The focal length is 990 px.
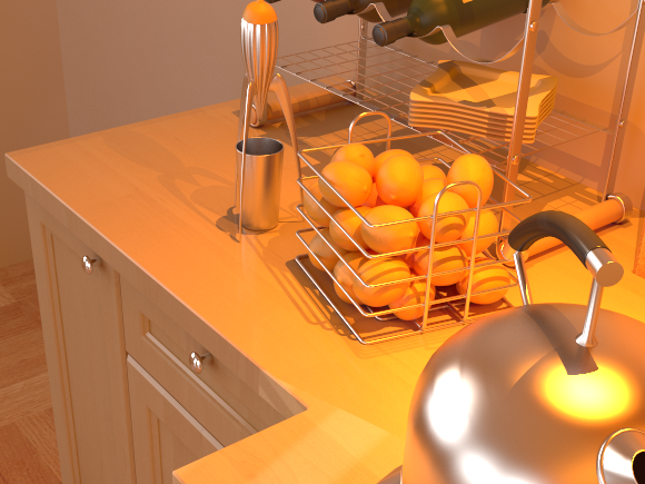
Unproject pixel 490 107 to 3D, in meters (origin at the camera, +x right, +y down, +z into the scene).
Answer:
(0.20, -0.16, 1.19)

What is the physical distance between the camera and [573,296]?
112 cm

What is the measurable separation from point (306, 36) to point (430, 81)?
593mm

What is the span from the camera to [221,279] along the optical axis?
113 cm

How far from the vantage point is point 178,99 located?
2.26m

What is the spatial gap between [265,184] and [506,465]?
63 cm

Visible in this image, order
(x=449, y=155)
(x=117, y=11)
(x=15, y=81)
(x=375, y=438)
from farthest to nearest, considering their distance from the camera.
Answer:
(x=15, y=81), (x=117, y=11), (x=449, y=155), (x=375, y=438)

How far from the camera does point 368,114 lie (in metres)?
1.13

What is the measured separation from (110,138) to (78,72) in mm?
1265

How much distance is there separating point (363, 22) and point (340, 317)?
67cm

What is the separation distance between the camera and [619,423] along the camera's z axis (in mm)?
643

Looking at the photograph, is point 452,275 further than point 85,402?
No

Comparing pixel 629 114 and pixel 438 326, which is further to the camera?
pixel 629 114

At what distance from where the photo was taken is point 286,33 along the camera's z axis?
1.86 m

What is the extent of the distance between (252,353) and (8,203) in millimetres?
1987

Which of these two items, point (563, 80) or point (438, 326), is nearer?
point (438, 326)

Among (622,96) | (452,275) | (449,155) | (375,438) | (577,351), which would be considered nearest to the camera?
(577,351)

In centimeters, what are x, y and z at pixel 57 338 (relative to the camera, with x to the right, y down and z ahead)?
(-42, 15, 155)

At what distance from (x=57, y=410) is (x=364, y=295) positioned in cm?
83

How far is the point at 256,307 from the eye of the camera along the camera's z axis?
42.6 inches

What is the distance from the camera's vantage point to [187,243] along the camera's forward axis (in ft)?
3.96

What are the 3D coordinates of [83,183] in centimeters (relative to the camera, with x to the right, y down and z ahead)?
(-33, -8, 135)

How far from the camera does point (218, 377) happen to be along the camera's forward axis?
1.11 metres
